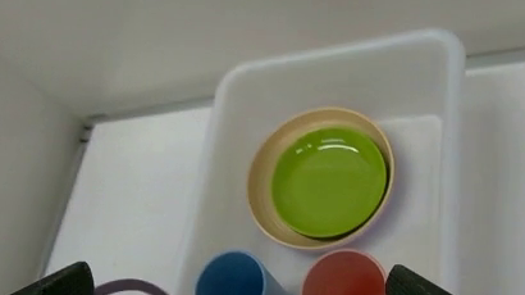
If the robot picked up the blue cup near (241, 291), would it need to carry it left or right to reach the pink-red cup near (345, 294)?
right
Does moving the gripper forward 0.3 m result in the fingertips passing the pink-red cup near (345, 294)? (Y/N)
Y
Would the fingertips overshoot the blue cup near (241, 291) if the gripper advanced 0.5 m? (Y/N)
Y
